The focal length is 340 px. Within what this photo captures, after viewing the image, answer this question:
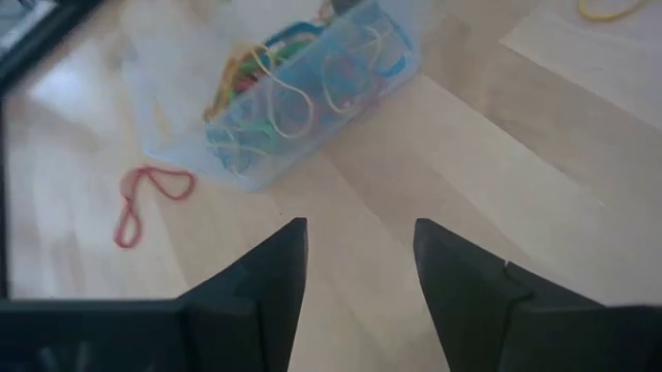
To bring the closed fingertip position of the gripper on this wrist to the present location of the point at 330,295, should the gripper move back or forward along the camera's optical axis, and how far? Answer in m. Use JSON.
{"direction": "forward", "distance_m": 0.097}

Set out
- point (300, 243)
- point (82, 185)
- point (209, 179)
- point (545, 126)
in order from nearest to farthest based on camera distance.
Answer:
point (300, 243), point (545, 126), point (209, 179), point (82, 185)

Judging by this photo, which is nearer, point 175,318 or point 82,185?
point 175,318

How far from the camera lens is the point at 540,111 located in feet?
0.66

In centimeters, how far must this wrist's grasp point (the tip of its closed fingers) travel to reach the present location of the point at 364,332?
10.4

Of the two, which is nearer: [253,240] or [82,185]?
[253,240]

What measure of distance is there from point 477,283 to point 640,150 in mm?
171

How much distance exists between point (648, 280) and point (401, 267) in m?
0.11

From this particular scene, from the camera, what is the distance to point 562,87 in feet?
0.66

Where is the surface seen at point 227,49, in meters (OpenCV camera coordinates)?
(-0.106, -0.142, 0.349)

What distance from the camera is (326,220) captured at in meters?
0.23

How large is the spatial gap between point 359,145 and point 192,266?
15.5 centimetres

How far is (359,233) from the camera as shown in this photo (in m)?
0.21

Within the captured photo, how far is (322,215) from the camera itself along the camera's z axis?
0.23m

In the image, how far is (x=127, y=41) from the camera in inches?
17.48

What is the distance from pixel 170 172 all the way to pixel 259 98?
0.16 metres

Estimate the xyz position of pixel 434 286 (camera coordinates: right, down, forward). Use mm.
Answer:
(28, 27, 90)

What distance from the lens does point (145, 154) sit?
1.087 ft

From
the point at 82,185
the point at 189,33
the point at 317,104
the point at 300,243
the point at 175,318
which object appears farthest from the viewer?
the point at 189,33

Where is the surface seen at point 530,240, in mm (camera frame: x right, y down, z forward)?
(106, 29, 176)

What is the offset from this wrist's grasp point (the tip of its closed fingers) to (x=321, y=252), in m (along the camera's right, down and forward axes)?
(-0.016, 0.025, 0.110)

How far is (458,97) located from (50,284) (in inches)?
15.21

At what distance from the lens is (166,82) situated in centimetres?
36.8

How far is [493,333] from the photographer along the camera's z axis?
0.211 feet

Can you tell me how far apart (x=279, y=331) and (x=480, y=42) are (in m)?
0.24

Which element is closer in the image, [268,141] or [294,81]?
[294,81]

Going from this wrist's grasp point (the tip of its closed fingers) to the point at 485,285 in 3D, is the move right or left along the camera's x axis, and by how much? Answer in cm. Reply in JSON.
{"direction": "right", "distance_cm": 2.1}
